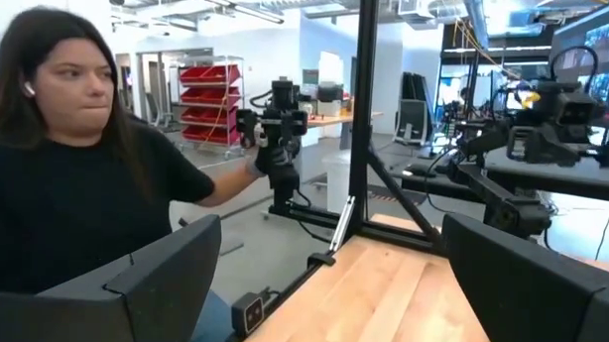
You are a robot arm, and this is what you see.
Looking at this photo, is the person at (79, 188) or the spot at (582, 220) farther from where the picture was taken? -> The spot at (582, 220)
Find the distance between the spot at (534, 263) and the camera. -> 0.07 m
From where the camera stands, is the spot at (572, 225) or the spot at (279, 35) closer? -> The spot at (572, 225)
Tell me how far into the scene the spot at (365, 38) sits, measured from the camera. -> 0.74 m
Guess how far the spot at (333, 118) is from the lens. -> 2.70 m
